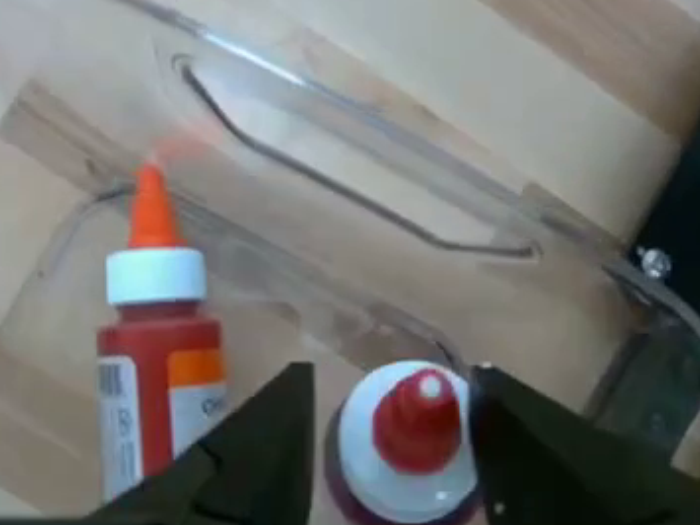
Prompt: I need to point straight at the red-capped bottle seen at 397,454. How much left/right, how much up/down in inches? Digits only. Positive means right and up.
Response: 0.0, -0.4

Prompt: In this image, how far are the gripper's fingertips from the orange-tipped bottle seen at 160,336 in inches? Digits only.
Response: 3.3

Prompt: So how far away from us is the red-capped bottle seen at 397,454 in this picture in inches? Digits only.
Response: 4.2

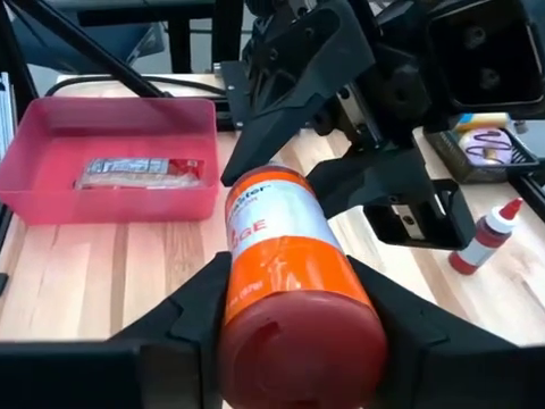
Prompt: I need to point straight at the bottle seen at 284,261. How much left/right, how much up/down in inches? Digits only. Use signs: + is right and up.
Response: -0.1, 0.7

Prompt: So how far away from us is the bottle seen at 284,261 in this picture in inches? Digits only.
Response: 3.0

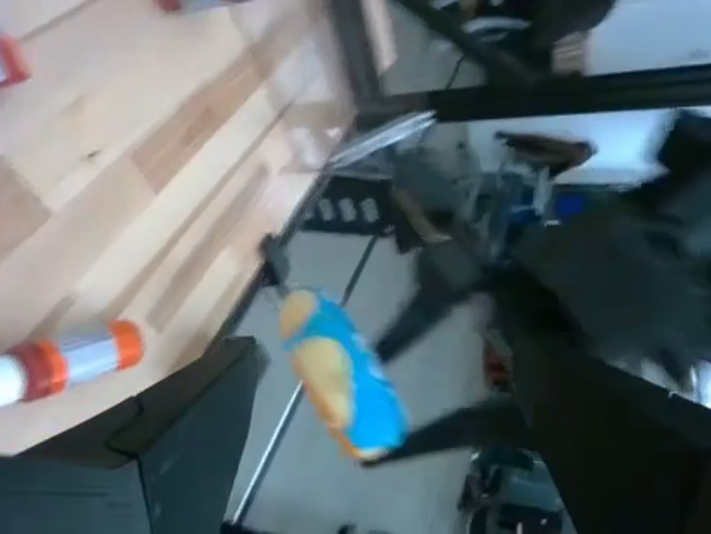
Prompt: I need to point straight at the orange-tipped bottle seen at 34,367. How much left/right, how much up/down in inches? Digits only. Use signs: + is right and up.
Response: -7.6, -3.6

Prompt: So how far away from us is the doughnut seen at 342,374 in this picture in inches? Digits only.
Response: 7.2

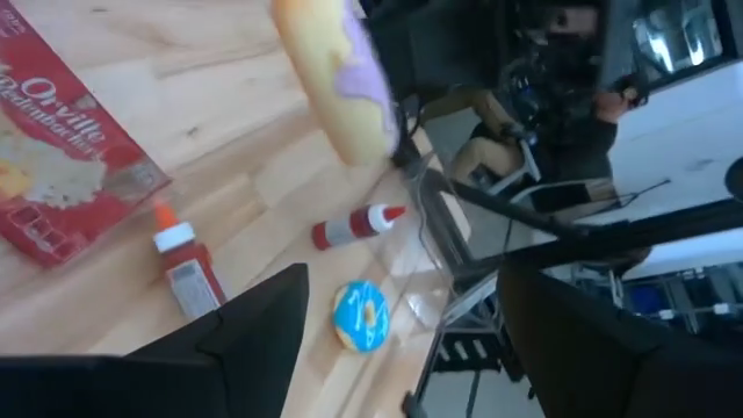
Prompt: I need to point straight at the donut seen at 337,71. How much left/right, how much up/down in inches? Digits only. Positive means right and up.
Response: -0.9, 2.2

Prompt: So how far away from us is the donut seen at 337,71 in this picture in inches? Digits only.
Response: 5.1

